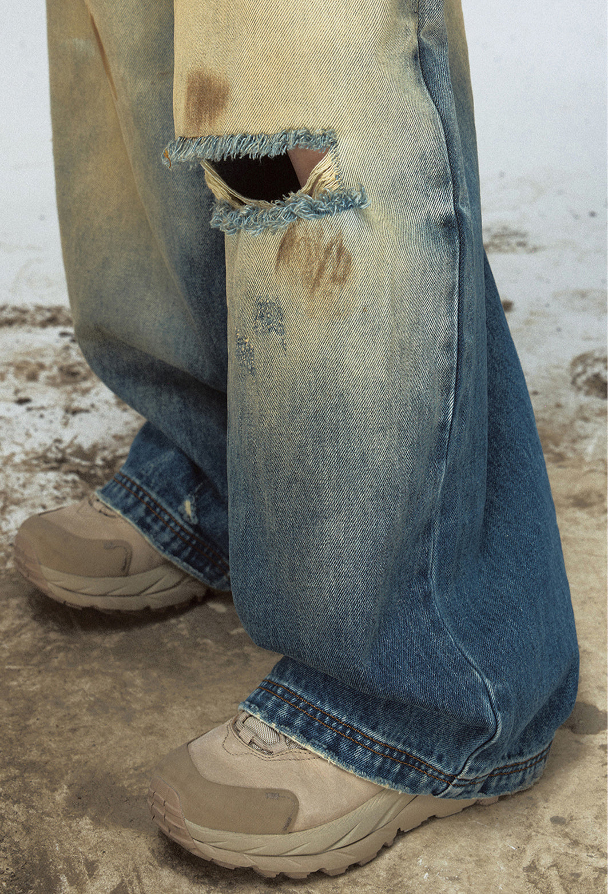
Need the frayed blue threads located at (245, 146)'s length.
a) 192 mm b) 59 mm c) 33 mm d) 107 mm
d
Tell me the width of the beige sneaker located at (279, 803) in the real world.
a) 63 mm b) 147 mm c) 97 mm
c
